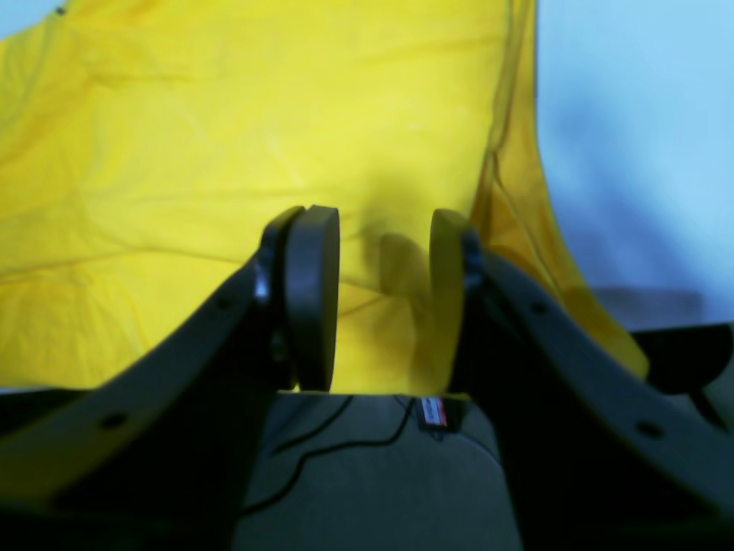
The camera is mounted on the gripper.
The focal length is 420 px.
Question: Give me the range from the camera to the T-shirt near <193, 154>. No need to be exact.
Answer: 23 centimeters

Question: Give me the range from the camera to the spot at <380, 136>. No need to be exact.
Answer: 20 centimeters

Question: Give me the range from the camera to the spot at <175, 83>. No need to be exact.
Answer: 22 centimeters

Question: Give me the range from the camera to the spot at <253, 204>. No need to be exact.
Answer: 23 centimeters

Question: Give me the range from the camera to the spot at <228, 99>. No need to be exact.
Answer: 22 centimeters

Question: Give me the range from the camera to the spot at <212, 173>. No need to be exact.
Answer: 23 centimeters

